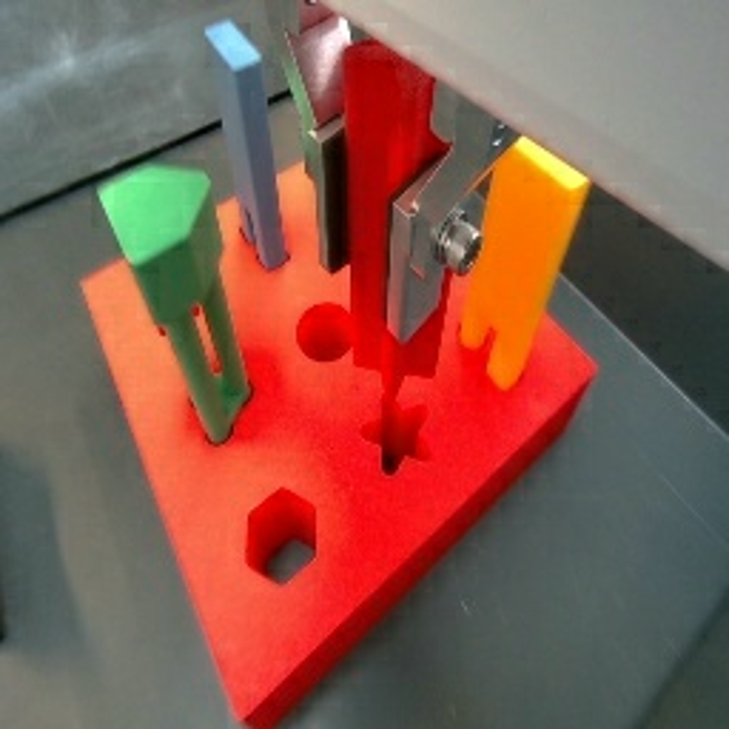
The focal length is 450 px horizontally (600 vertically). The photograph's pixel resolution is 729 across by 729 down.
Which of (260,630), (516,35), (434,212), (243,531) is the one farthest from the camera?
(243,531)

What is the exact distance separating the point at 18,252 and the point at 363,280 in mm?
366

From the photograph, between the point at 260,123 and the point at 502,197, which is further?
the point at 260,123

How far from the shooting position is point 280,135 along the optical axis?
0.454 metres

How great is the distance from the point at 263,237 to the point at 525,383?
16.9cm

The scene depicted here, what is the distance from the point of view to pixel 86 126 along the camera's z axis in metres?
0.414

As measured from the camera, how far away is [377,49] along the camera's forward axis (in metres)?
0.115

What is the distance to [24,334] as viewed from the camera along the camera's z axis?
0.334m

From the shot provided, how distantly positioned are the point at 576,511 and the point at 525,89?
9.85 inches

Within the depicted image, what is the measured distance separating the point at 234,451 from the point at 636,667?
225 mm

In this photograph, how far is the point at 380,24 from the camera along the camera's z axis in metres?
0.074

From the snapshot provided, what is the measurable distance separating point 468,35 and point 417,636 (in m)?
0.224

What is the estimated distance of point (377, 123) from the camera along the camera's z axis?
12.5 centimetres

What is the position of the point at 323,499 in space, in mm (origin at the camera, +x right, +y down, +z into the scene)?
(-16, 50, 219)

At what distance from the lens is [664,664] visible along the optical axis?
0.229 metres

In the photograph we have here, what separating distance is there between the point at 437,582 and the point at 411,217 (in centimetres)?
17.8

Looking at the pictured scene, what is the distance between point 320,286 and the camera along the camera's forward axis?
0.936 ft

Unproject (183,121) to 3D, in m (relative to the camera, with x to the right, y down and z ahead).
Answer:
(-0.175, -0.185, 0.448)

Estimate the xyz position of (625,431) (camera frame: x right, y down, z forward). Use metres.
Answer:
(0.179, 0.034, 0.293)

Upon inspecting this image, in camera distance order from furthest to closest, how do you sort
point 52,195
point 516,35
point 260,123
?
point 52,195, point 260,123, point 516,35

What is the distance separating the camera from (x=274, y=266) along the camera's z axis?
0.958 ft

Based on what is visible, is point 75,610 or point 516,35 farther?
point 75,610

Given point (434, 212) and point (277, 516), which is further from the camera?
point (277, 516)
